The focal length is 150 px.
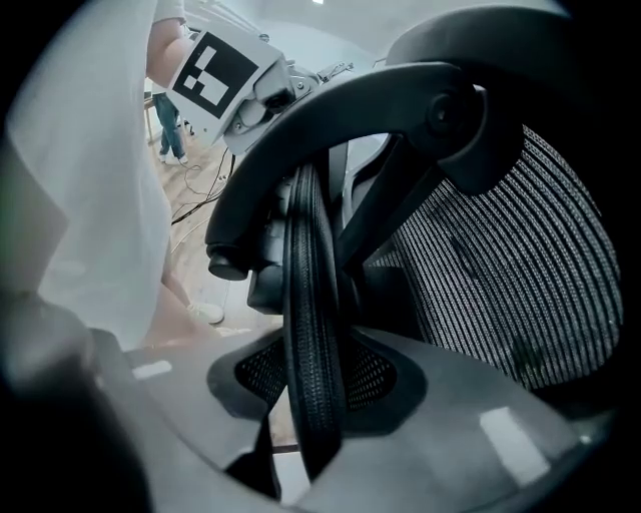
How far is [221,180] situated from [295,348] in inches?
75.39

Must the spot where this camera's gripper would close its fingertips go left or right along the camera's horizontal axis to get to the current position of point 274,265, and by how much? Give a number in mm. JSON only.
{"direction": "left", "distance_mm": 31}

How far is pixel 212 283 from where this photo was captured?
3.047ft

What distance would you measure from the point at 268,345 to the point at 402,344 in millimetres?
69

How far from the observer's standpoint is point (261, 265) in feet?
0.379

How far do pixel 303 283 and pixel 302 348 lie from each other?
3.8 cm

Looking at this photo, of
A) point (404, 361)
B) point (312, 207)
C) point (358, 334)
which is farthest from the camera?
point (312, 207)

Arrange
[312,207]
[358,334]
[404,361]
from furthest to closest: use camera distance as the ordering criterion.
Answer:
[312,207] > [358,334] > [404,361]

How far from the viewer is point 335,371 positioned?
0.236 ft

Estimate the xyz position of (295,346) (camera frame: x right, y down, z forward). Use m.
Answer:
(-0.014, 0.052, 0.074)

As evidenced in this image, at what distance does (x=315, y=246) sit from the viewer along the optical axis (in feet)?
0.337

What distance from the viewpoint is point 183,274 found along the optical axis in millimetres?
861

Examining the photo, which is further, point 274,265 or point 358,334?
point 274,265

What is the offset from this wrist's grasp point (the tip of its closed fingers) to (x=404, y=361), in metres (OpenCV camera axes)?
(0.041, -0.007, -0.056)

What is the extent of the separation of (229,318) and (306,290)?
107.0 cm

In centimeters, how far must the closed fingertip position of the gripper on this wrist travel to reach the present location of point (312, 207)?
8.7

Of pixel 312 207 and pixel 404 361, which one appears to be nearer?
pixel 404 361

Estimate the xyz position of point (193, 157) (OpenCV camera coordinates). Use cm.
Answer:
(-166.8, -121.9, 141.3)

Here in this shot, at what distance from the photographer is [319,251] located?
0.340 ft

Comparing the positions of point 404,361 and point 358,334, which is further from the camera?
point 358,334

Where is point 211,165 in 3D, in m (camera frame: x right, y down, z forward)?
(-1.362, -1.059, 1.469)

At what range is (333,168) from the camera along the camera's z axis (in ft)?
0.454

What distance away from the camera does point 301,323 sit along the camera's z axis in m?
0.081

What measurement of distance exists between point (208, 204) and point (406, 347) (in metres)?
1.692

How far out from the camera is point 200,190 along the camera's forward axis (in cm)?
125.4
